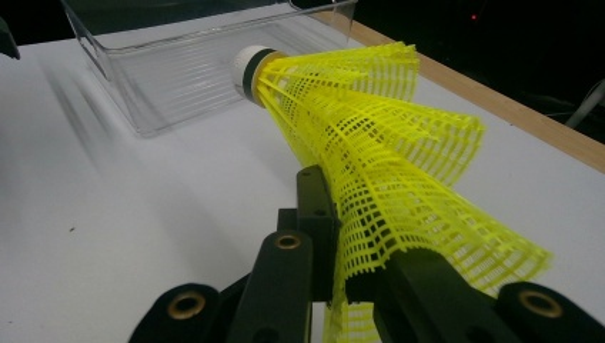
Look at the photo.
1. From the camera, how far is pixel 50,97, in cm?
29.1 cm
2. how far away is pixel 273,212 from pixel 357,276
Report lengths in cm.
15.5 cm
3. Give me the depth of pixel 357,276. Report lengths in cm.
7.1 cm
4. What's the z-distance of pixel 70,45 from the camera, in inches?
14.3 in
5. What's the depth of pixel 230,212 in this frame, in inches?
8.6 in
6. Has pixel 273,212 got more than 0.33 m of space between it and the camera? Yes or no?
no
